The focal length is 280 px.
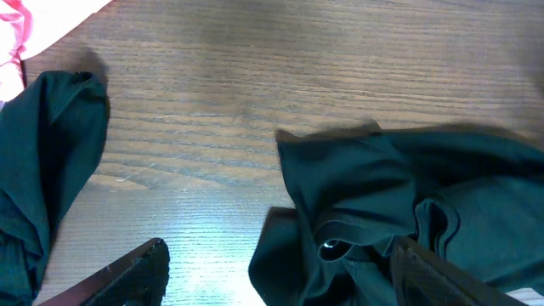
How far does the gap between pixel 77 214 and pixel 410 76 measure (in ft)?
1.197

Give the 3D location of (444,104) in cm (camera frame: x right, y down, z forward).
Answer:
(19.1, -5.5, 30.8)

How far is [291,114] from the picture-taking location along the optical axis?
283mm

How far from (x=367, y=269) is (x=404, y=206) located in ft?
0.235

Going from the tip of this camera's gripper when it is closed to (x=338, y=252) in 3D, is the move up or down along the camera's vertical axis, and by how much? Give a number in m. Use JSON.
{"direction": "down", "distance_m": 0.057}

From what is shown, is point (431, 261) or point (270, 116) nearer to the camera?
point (431, 261)

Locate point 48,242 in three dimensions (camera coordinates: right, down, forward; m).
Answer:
(-0.194, 0.077, 0.234)

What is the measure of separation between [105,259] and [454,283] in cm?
29.2

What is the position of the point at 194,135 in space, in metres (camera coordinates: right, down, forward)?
(-0.078, -0.017, 0.270)

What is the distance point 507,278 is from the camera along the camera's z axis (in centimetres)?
29.9

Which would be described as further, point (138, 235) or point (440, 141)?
point (440, 141)

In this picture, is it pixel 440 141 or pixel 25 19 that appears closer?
pixel 25 19

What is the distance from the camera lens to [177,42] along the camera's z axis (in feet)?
0.871

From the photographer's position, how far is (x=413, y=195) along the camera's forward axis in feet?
0.899

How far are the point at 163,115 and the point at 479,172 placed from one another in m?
0.340

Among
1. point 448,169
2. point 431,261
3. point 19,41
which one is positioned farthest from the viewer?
point 448,169

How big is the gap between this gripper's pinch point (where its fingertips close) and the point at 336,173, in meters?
0.191

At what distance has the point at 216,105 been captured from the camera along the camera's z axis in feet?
0.893

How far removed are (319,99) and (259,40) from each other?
3.35 inches

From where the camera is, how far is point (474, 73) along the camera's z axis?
0.312m

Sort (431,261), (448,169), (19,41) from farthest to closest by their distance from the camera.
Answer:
(448,169)
(19,41)
(431,261)

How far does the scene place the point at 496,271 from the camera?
0.288 metres

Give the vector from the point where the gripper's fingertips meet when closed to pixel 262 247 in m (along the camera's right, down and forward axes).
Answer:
(-0.011, 0.061, 0.182)

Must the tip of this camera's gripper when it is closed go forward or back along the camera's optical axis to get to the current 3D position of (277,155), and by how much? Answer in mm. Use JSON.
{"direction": "forward", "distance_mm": 187}

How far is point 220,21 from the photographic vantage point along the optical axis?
0.889 ft

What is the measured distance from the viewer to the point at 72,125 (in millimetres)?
230

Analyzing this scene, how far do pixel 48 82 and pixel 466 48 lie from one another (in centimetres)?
40.4
